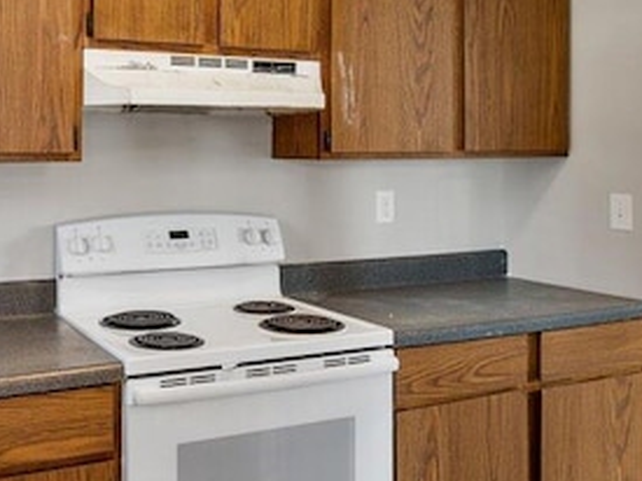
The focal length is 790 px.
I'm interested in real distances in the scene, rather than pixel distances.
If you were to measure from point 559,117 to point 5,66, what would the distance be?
1.94m

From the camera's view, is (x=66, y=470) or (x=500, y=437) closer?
(x=66, y=470)

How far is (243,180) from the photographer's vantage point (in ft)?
8.57

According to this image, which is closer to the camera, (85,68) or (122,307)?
(85,68)

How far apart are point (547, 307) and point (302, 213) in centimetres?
81

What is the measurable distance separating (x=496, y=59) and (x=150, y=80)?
4.19ft

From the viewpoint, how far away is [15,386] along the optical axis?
5.44ft

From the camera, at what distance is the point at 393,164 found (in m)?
2.95

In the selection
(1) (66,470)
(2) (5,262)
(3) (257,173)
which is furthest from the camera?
(3) (257,173)

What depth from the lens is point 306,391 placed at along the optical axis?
2061 millimetres

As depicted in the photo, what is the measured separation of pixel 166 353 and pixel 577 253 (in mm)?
1708

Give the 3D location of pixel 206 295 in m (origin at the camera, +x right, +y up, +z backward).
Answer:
(-0.36, -0.17, -2.47)

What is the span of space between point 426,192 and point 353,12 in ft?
2.81

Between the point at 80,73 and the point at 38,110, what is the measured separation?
152mm

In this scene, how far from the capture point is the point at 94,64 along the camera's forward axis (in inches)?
78.1

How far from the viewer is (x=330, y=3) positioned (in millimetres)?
2375

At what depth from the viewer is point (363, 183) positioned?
2.88 m

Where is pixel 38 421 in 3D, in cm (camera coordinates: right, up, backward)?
(-62, -40, -171)

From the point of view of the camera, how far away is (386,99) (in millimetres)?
2527

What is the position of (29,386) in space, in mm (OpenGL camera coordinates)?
(-633, -318, -1677)

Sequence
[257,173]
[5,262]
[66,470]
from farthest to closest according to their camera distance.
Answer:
[257,173], [5,262], [66,470]

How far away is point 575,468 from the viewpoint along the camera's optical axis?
106 inches
